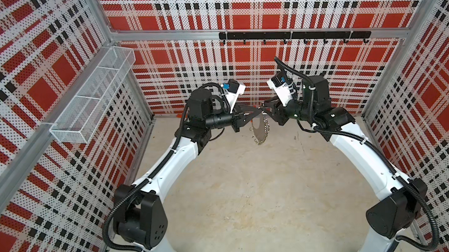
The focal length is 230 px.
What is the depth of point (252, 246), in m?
0.823
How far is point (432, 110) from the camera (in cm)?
83.2
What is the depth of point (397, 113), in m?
1.030
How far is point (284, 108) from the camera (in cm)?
67.6
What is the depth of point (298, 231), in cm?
86.1
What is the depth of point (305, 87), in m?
0.597
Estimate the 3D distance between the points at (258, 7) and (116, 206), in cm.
80.6
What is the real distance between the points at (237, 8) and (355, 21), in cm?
46.8
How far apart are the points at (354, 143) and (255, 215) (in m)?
0.520
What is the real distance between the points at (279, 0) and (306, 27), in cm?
15.5
